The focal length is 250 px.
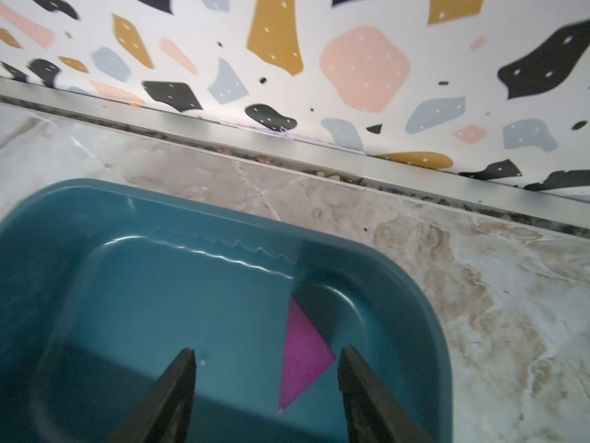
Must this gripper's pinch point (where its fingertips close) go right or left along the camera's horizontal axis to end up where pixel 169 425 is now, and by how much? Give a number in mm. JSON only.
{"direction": "left", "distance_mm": 27}

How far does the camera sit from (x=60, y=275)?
0.162 metres

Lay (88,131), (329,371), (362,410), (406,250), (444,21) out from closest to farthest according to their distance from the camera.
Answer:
(362,410), (444,21), (329,371), (406,250), (88,131)

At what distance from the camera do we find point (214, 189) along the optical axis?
20.6cm

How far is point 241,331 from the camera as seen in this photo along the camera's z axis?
17.1 cm

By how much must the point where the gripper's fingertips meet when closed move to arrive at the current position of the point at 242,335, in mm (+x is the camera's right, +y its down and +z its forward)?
(-27, 24, 75)

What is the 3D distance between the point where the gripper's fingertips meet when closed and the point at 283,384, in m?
0.083

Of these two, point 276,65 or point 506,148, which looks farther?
point 506,148

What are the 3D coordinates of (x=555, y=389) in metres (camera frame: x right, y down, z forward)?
(0.161, 0.098, 0.175)

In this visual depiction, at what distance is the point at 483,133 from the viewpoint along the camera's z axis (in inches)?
7.75

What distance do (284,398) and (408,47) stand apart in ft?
0.701

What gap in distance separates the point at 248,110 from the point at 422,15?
143 mm

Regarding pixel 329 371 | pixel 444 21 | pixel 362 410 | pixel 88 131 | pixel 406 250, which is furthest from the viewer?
pixel 88 131

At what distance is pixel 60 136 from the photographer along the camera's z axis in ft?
0.712

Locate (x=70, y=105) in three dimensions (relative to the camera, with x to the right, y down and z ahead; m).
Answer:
(-0.251, -0.121, 0.249)

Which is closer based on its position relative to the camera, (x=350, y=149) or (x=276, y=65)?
(x=276, y=65)

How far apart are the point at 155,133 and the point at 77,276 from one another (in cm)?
14.5

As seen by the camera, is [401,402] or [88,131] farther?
[88,131]

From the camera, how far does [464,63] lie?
0.510ft

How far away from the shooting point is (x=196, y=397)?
0.520 feet

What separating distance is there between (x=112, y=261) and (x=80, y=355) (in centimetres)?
6.3

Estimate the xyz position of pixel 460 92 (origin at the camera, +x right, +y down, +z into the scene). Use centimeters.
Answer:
(10.5, -7.8, 17.2)

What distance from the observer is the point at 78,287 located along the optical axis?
0.564 ft

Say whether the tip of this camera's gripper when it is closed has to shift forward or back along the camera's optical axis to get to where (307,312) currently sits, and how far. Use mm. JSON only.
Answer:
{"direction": "forward", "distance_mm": 81}

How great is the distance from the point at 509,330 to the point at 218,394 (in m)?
0.199

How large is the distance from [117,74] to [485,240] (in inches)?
13.60

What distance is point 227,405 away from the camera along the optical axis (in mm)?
158
